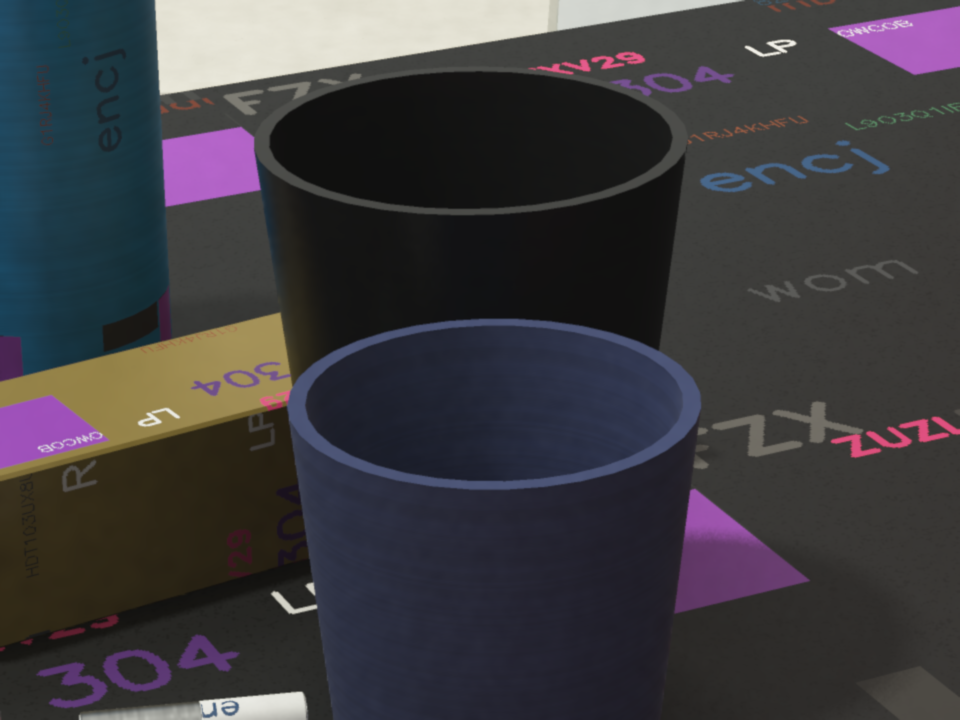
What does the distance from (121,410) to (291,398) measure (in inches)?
6.13

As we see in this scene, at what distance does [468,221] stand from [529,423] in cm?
4.4

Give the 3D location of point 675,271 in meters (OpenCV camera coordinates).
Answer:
(0.051, -0.023, 0.893)

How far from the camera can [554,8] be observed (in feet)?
8.740

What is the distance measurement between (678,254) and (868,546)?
0.176m

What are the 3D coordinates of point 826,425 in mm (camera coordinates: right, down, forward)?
(82, 15, 804)

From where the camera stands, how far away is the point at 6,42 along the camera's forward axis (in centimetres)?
77.1

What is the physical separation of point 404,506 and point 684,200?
40.8 centimetres

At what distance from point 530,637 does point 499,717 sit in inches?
0.64

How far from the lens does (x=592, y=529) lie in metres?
0.548

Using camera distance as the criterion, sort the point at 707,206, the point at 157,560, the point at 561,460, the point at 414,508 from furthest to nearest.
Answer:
the point at 707,206 → the point at 157,560 → the point at 561,460 → the point at 414,508

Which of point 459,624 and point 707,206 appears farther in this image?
point 707,206

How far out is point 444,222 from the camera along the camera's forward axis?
0.627 m

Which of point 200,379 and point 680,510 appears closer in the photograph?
point 680,510

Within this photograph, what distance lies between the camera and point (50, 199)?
0.787 metres

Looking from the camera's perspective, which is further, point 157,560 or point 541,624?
point 157,560

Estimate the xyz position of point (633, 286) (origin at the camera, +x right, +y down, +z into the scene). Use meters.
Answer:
(0.029, -0.014, 0.650)

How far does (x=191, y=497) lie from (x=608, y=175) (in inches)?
4.44

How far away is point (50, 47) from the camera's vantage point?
2.536 ft

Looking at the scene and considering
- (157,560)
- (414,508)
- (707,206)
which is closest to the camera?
(414,508)

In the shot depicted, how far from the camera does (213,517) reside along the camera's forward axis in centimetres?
72.5

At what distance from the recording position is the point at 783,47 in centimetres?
106.2

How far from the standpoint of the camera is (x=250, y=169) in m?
0.967
